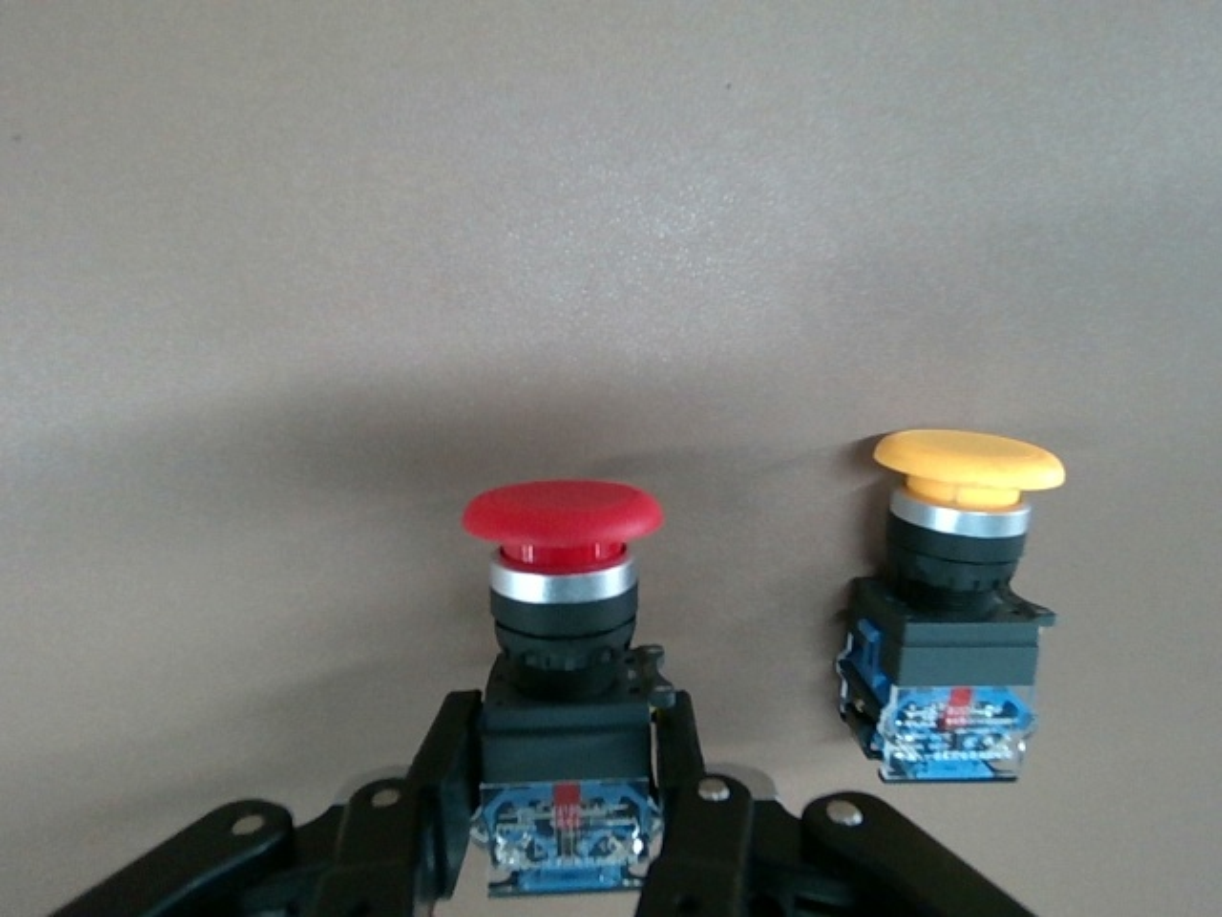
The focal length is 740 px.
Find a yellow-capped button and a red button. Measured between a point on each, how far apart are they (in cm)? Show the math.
Yellow-capped button: at (961, 469), depth ≈ 15.7 cm
Red button: at (554, 526), depth ≈ 13.7 cm
Gap across the image ≈ 8.6 cm
Depth gap = 15.7 − 13.7 = 2.0 cm
Straight-line distance = √(gap across the image² + depth gap²) = √(8.6² + 2.0²) = 8.8 cm
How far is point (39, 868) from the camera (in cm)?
18.4
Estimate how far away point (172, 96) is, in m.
0.16
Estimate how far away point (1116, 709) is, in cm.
19.8
